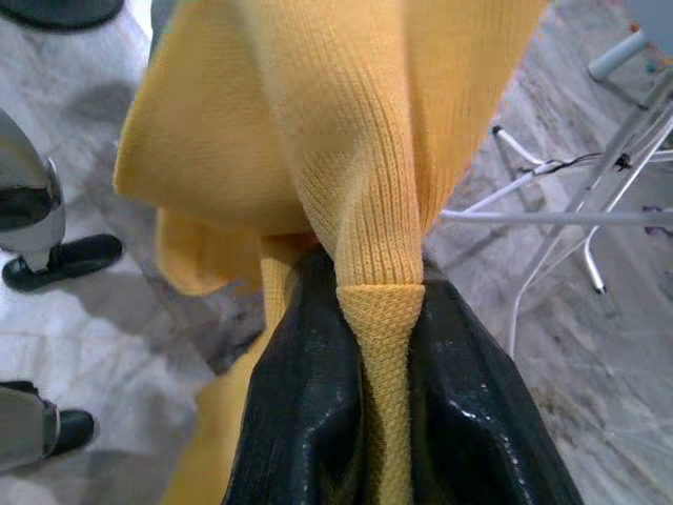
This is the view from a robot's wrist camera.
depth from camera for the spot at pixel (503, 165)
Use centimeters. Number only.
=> 123.8
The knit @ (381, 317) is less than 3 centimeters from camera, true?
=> Nope.
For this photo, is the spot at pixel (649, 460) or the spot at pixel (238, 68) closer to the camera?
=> spot at pixel (238, 68)
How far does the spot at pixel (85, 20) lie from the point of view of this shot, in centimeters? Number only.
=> 92.4
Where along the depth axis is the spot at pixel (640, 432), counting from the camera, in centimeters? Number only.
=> 108.7
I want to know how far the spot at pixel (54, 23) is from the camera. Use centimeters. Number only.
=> 90.4
